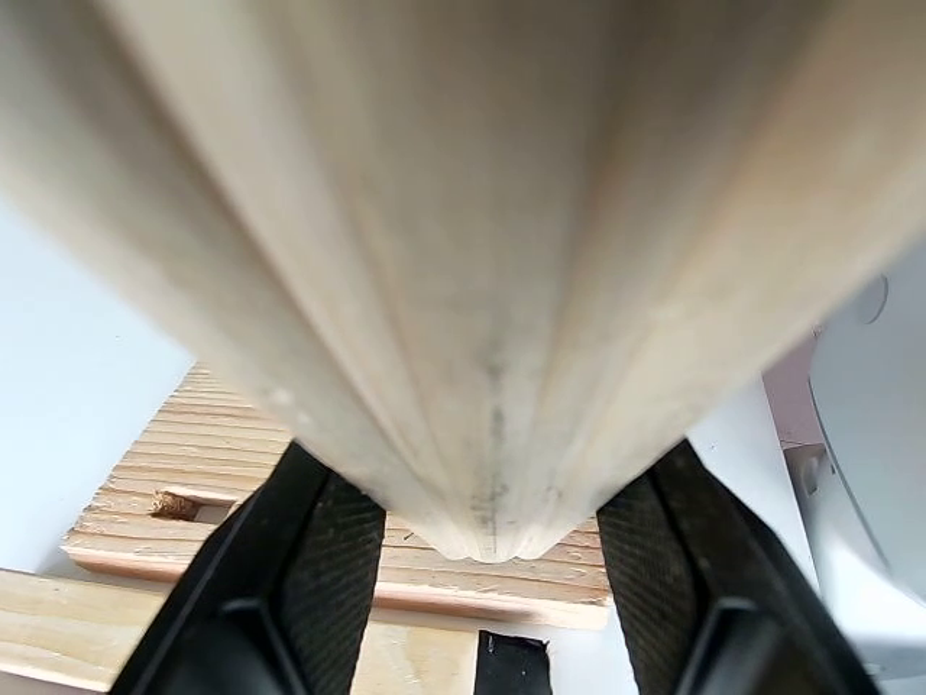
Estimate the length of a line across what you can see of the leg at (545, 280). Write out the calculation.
Physical size ≈ 7.4 cm
Edge pixels: (110, 280), (867, 280)
Size in the image = 867 − 110 = 757 px
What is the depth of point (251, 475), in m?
0.219
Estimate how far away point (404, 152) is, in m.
0.032
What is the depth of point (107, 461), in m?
0.250
